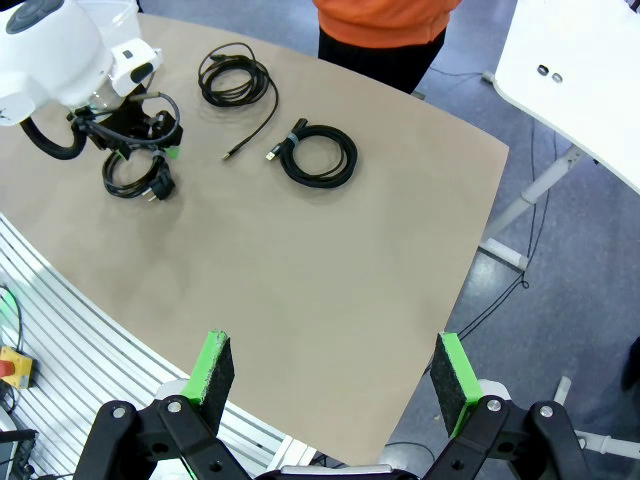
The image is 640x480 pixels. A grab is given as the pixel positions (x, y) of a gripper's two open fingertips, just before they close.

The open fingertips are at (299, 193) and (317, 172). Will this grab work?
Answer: Yes

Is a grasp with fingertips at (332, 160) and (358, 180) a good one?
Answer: Yes

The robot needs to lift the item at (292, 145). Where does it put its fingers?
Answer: [[328, 164], [357, 181]]

